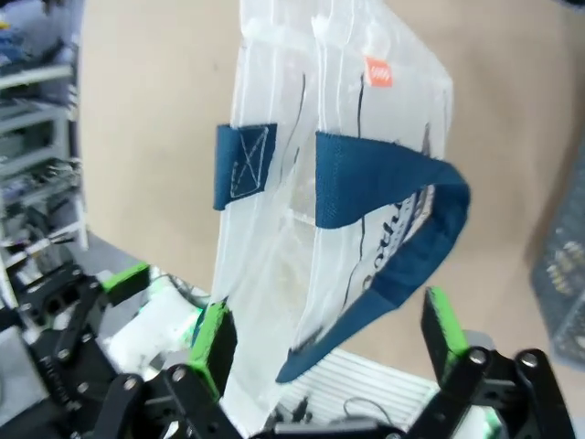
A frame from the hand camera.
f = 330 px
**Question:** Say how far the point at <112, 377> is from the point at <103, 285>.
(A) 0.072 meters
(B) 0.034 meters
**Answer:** A

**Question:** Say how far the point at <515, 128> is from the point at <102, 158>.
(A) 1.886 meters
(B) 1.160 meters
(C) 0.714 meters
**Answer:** C

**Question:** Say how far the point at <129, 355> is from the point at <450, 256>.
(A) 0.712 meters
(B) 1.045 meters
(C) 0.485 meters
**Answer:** A

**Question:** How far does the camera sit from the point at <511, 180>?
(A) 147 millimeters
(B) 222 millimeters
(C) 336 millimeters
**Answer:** C

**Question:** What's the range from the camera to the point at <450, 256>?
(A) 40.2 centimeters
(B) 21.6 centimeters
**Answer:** A

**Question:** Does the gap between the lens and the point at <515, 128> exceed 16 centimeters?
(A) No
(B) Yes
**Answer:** B

